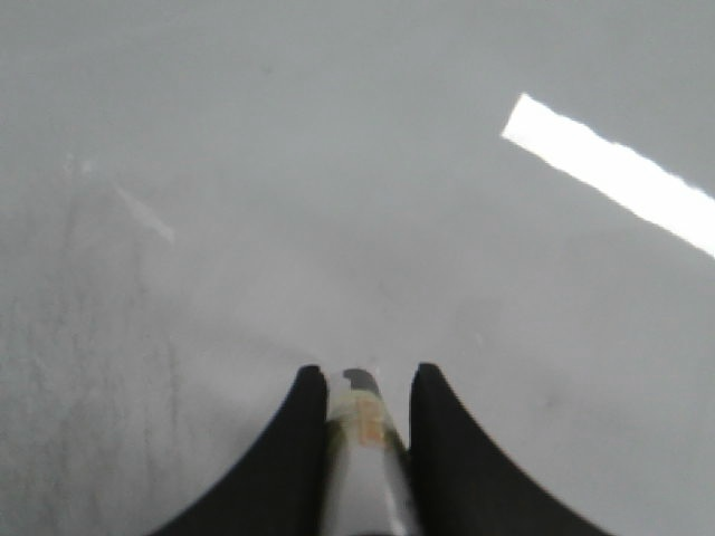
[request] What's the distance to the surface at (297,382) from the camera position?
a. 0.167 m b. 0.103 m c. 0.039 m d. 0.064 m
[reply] b
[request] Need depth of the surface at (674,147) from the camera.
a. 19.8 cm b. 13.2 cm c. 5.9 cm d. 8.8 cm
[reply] a
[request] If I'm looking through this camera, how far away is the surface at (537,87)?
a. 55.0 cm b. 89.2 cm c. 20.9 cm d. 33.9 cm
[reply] c
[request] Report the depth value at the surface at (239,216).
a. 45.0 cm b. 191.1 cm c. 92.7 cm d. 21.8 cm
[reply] d
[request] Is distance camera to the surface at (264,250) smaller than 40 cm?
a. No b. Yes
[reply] b
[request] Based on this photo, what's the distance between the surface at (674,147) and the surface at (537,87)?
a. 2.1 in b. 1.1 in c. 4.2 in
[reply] a
